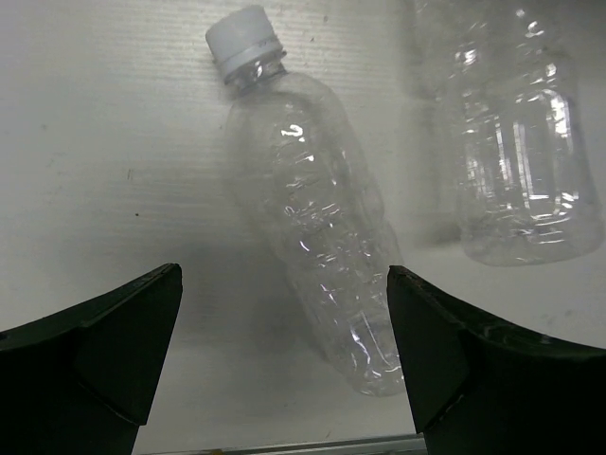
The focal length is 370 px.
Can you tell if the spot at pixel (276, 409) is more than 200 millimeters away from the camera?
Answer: Yes
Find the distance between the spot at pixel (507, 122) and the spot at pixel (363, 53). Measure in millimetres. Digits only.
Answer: 101
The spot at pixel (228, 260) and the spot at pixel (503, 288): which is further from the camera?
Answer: spot at pixel (503, 288)
